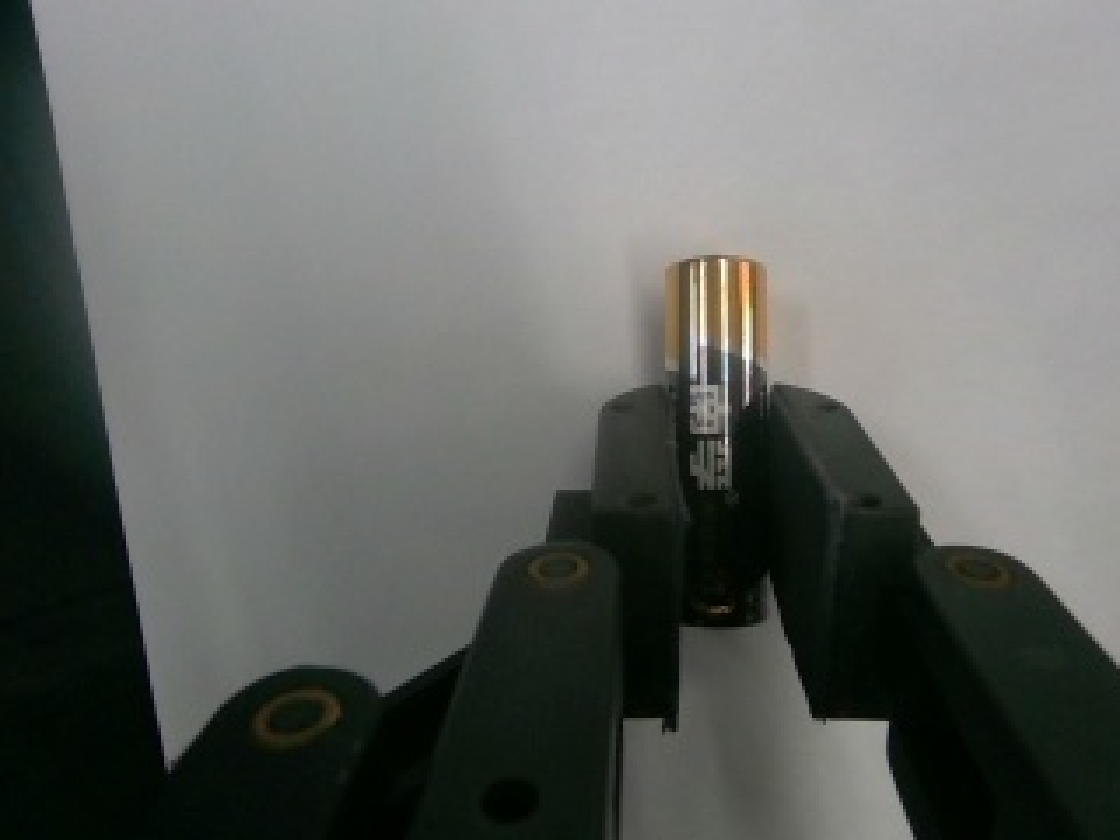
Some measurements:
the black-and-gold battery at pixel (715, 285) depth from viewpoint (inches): 3.6
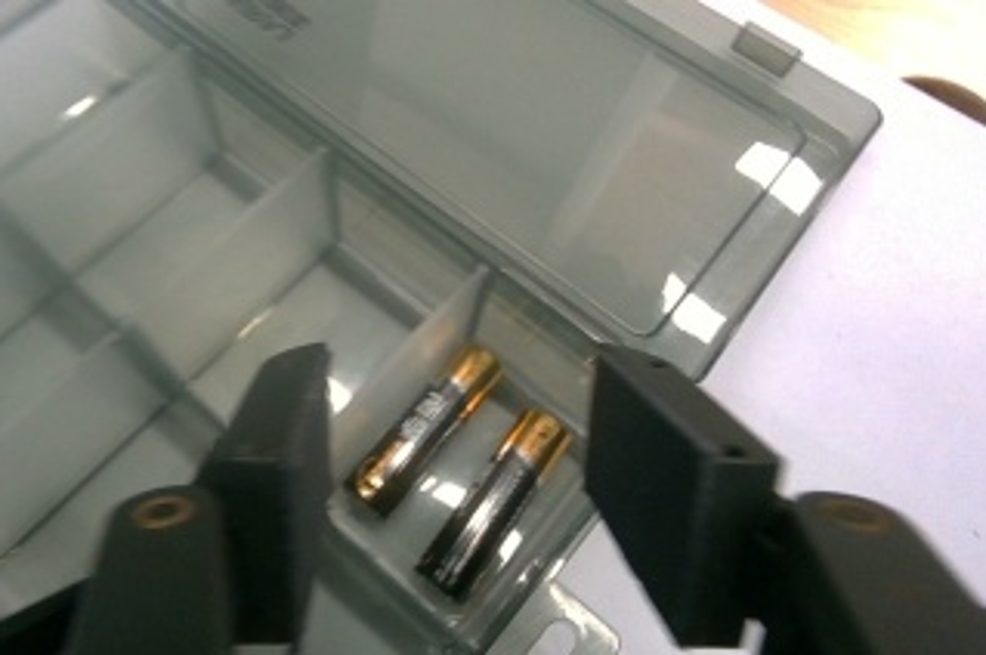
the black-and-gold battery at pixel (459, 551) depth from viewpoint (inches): 6.1
